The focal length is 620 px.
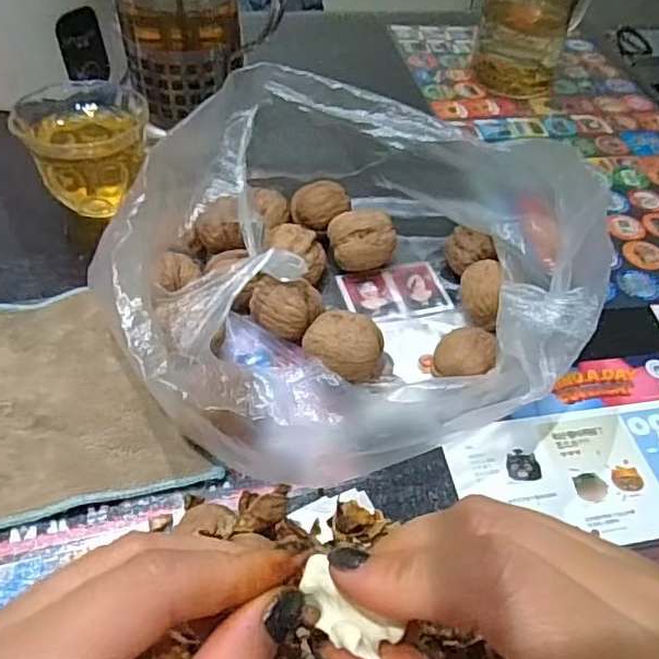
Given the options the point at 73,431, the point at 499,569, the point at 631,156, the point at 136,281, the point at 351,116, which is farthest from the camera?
the point at 631,156

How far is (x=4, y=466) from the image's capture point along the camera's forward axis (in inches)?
11.53

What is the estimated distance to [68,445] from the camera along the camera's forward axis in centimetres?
30.2

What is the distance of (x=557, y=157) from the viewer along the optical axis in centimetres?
30.7

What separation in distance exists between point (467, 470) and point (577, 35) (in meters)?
0.587

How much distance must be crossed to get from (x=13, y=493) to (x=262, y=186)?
0.736ft

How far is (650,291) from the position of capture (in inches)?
15.75

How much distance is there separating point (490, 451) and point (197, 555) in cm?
20.8

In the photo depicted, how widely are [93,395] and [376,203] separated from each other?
22.1 centimetres

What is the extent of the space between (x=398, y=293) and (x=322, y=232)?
6.2 centimetres

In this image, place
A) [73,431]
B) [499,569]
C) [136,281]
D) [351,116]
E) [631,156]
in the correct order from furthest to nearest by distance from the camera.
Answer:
1. [631,156]
2. [351,116]
3. [73,431]
4. [136,281]
5. [499,569]

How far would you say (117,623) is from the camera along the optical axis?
120 mm

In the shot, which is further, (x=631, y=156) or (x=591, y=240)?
(x=631, y=156)

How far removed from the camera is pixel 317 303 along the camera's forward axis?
0.343 metres

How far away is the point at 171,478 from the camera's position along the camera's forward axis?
0.956 feet

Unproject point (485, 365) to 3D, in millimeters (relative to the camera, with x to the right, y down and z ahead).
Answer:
(78, 18, 307)

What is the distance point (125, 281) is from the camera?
26.9 cm

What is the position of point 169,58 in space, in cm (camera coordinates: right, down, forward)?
(-11.3, -19.3, 45.5)

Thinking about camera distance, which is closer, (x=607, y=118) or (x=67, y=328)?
(x=67, y=328)

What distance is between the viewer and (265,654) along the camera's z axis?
0.136 metres

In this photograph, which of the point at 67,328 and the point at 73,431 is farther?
the point at 67,328

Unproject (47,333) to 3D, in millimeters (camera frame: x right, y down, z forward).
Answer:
(-153, 2, 350)

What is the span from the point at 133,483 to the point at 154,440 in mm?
23
